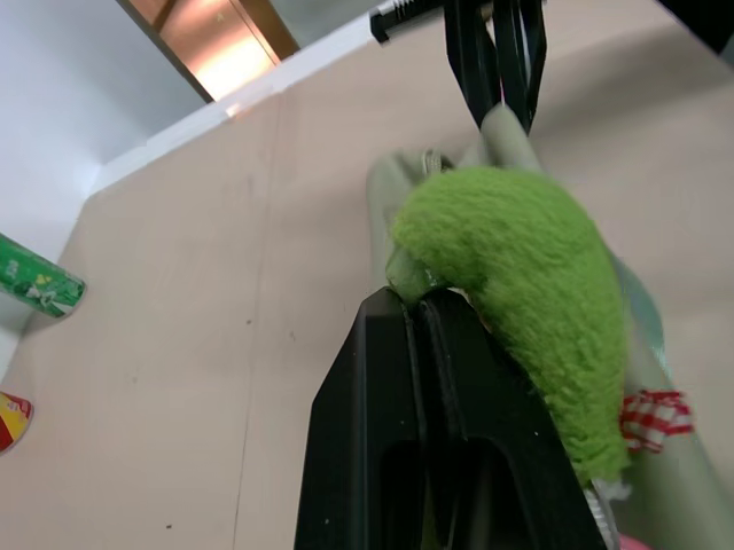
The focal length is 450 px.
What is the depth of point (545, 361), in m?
0.069
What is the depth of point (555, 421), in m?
0.069
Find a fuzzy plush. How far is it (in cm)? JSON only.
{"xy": [496, 234], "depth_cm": 7.2}
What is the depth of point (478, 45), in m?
0.168
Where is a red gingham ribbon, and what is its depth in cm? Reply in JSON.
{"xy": [654, 415], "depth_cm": 7.7}
